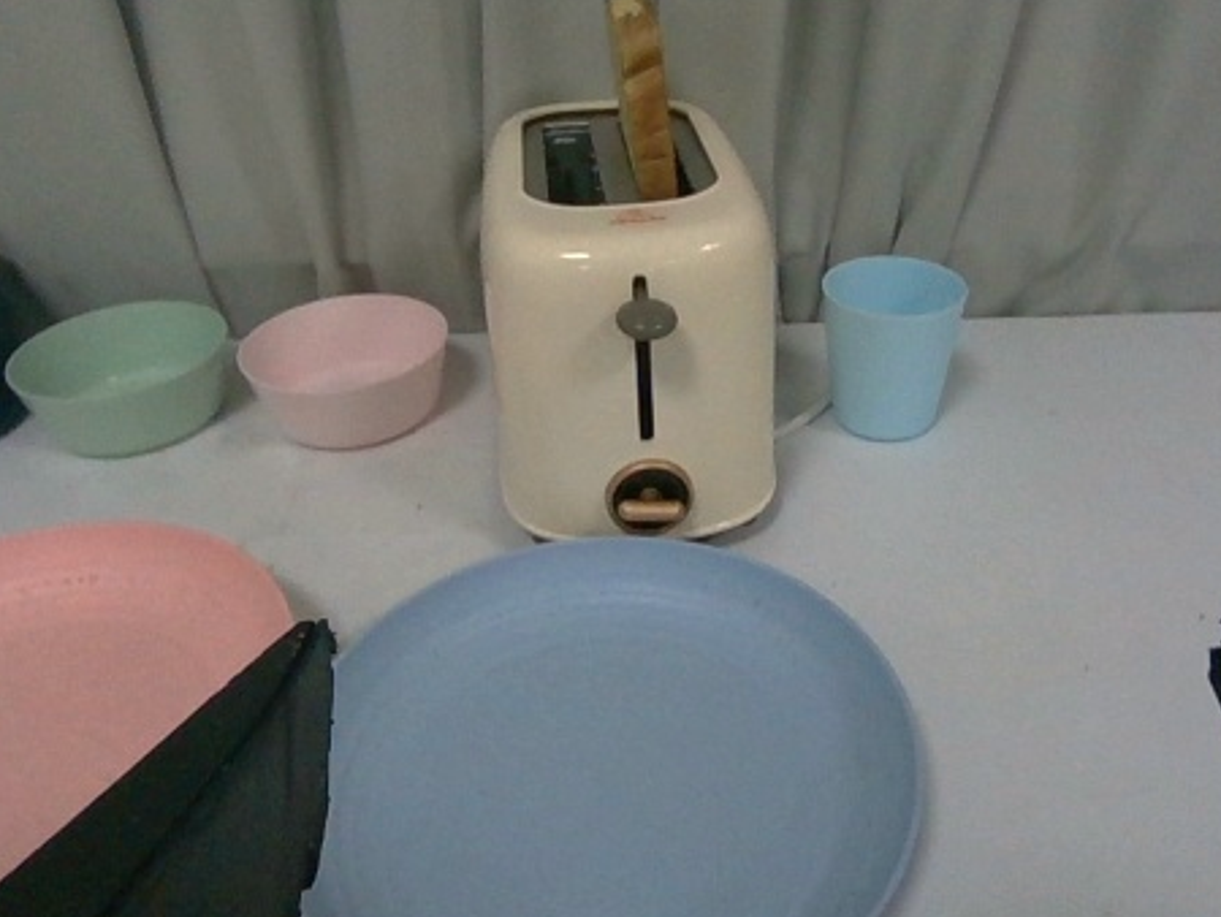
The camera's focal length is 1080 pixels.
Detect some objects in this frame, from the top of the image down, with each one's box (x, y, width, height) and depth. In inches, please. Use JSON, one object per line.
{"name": "cream toaster", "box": [480, 103, 296, 437], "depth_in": 16.8}
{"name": "light blue cup", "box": [822, 255, 147, 187], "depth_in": 21.9}
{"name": "pink bowl", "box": [236, 296, 212, 152], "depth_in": 26.7}
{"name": "green bowl", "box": [5, 301, 223, 158], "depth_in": 26.6}

